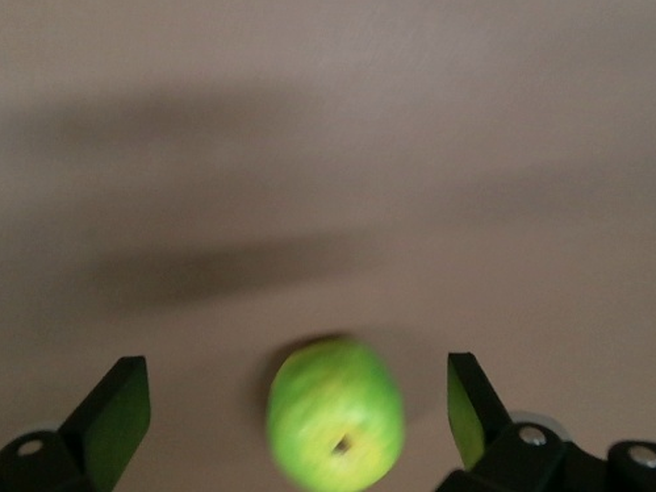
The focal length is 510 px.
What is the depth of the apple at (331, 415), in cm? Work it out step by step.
Actual size ≈ 7.5 cm
Edge pixels: (267, 415), (404, 415)
Size in the image = 404 − 267 = 137 px
Distance from the camera = focal length × actual size / size in the image = 510 × 7.5 / 137 = 27.9 cm
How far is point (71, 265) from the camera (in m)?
0.289
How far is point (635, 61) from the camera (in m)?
0.302
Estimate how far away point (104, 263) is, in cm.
29.1
